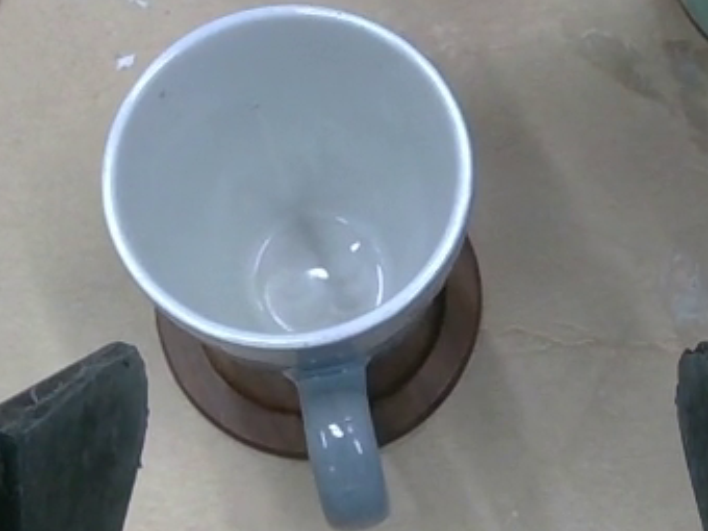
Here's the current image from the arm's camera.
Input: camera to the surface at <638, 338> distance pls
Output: 250 mm from the camera.
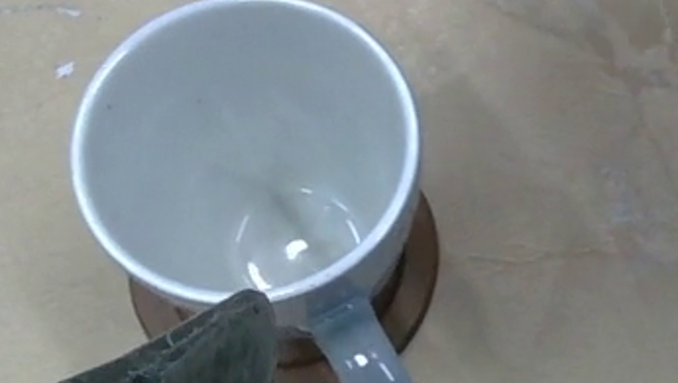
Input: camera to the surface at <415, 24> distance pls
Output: 296 mm from the camera.
